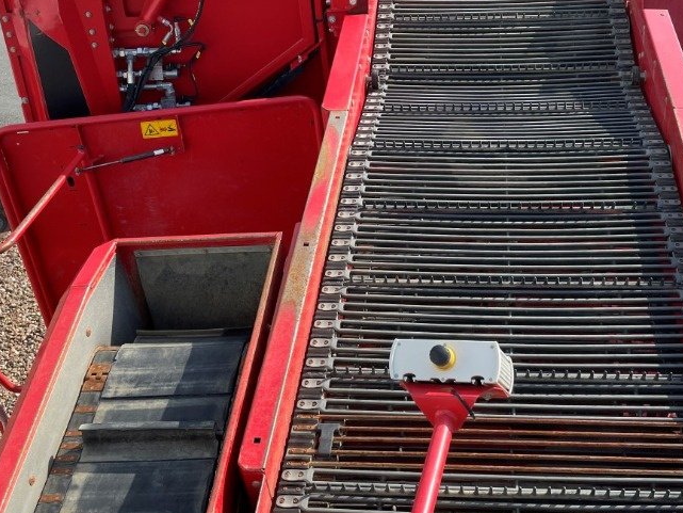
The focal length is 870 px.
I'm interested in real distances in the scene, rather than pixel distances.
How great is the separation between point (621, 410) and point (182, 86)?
3.82 metres

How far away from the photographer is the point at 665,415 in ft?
11.6

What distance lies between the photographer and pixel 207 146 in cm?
586

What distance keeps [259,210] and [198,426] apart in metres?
2.65

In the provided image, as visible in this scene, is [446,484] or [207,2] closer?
[446,484]

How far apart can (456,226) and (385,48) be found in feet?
6.43

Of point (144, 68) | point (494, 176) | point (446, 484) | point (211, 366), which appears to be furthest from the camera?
point (144, 68)

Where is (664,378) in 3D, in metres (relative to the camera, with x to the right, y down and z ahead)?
(1.37, 0.52, 3.64)

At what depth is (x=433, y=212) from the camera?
186 inches

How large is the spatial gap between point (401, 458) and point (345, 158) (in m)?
2.04

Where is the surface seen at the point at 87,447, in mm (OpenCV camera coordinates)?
(-1044, 786, 3768)

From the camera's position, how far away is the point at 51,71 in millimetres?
5883

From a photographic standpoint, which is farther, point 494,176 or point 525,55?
point 525,55

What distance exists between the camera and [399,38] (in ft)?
20.2

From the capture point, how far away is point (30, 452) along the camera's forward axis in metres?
3.50

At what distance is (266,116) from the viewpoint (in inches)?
227

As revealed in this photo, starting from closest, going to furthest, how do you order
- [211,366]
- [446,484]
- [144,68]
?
[446,484] < [211,366] < [144,68]

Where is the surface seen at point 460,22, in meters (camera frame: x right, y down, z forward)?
(0.86, -1.69, 6.22)

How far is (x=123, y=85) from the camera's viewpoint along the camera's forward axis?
19.5ft

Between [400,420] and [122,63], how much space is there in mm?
3422

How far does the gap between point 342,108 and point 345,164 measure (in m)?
0.32

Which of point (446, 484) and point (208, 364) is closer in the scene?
point (446, 484)

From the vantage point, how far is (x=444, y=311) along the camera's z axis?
412 centimetres
